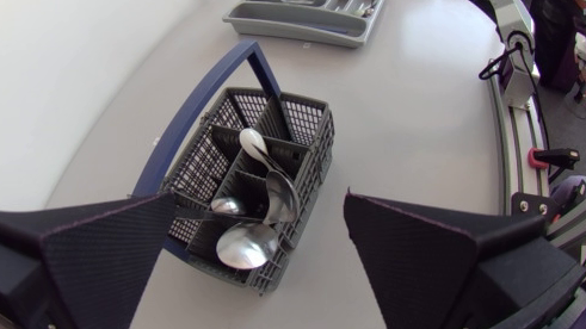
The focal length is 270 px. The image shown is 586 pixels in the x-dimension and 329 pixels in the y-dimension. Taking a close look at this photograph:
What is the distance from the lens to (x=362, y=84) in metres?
0.466

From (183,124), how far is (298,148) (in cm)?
14.1

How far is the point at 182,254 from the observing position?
239mm

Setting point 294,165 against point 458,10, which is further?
point 458,10

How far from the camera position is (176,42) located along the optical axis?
0.686 meters

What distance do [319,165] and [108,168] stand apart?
1.484 feet

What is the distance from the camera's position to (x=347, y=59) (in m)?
0.505

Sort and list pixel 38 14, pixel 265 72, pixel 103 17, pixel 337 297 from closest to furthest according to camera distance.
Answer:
pixel 265 72, pixel 337 297, pixel 38 14, pixel 103 17

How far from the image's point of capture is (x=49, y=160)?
18.59 inches

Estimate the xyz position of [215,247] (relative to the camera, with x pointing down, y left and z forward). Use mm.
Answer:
(95, 84, 285)

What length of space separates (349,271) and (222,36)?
62.8 centimetres

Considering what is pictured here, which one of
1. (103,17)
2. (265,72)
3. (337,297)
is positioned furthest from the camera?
(103,17)

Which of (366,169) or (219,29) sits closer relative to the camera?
(366,169)

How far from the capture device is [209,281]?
0.342 m

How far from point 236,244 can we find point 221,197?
0.101m

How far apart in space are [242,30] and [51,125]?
1.801 ft

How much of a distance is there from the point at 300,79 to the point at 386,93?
0.544 ft

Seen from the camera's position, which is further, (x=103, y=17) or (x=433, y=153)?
(x=103, y=17)

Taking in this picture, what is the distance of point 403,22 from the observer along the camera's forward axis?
536 mm

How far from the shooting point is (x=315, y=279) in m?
0.324

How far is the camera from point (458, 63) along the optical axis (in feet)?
1.462

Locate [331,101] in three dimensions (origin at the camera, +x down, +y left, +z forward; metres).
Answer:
(-0.107, -0.068, 0.460)

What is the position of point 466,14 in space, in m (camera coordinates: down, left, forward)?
(-0.361, -0.468, 0.518)
